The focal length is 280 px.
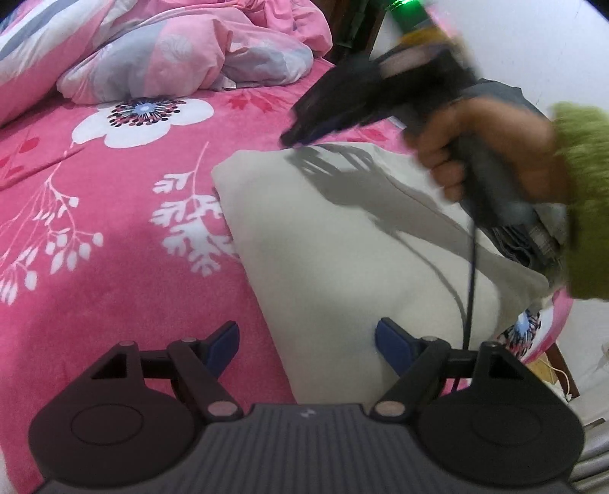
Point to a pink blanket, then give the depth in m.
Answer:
(113,236), 0.205 m

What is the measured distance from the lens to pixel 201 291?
193 millimetres

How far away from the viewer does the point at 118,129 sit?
0.315 m

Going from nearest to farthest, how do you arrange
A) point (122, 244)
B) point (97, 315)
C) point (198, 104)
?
point (97, 315) < point (122, 244) < point (198, 104)

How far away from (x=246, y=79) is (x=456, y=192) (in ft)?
1.597

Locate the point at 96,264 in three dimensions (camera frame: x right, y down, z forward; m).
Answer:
(-0.168, 0.002, 0.183)

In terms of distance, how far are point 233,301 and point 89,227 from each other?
6.25 inches

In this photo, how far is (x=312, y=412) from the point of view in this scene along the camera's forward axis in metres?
0.060

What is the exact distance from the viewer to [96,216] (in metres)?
0.213

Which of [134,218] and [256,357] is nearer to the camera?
[256,357]

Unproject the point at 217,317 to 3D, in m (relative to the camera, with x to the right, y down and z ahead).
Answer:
(-0.060, 0.037, 0.184)

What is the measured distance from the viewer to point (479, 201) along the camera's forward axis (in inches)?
6.62

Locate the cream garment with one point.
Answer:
(335, 236)

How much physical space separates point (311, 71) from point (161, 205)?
2.130 ft

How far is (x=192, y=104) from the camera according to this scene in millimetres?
395

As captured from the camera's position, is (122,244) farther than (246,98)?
No

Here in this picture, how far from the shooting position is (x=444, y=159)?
175mm

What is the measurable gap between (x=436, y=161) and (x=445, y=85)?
0.057 meters

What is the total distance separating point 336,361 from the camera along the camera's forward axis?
15.2 cm
